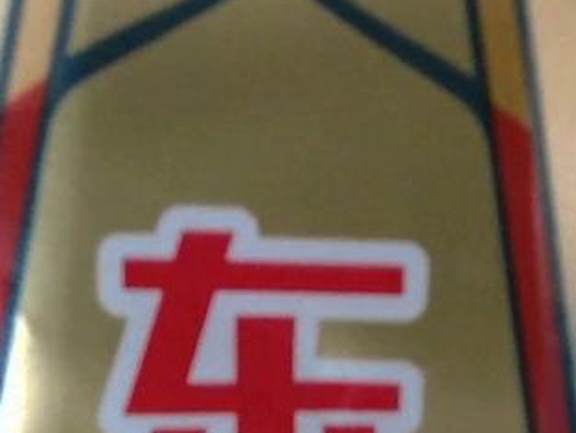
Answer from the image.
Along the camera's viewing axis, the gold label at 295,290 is 5.7 centimeters out.
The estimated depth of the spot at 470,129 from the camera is 6.2 centimeters.
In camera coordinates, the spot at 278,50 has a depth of 6.1 centimeters.
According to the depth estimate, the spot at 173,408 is 5.6 centimeters from the camera.
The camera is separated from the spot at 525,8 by 6.5 centimeters.
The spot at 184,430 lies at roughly 5.6 centimeters from the camera.
